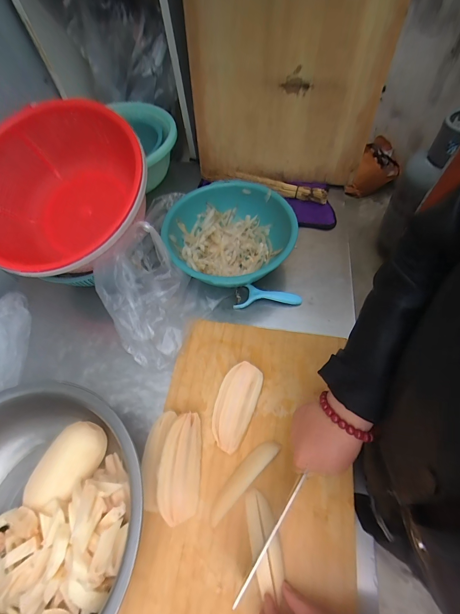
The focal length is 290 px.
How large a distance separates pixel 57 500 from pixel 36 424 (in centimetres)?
12.9

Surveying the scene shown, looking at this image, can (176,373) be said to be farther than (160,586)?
Yes

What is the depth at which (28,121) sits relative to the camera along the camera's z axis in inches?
23.75

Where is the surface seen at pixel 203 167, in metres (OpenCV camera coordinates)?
(-0.081, -0.422, 0.865)

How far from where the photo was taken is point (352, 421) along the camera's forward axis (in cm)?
32.5

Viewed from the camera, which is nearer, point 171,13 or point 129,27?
point 171,13

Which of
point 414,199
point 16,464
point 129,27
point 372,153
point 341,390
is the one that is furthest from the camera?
point 372,153

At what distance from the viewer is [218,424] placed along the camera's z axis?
1.570ft

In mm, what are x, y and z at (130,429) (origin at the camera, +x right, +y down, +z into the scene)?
(-183, 226, 528)

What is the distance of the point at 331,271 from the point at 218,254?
0.269 m

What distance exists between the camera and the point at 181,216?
0.679 metres

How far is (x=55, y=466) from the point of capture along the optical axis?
0.446 m

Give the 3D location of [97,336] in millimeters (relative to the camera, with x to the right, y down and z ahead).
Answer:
(-283, 64, 613)

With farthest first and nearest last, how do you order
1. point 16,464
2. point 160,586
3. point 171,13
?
point 171,13
point 16,464
point 160,586

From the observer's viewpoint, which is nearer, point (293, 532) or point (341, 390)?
point (341, 390)

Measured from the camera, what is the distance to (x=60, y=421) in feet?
1.649

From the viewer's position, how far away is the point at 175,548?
1.353 feet

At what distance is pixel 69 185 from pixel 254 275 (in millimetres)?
499

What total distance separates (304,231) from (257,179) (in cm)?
20.1

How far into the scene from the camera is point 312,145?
2.331 feet

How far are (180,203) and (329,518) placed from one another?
662 mm

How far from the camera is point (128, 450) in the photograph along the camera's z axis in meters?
0.407

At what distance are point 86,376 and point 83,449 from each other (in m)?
0.157
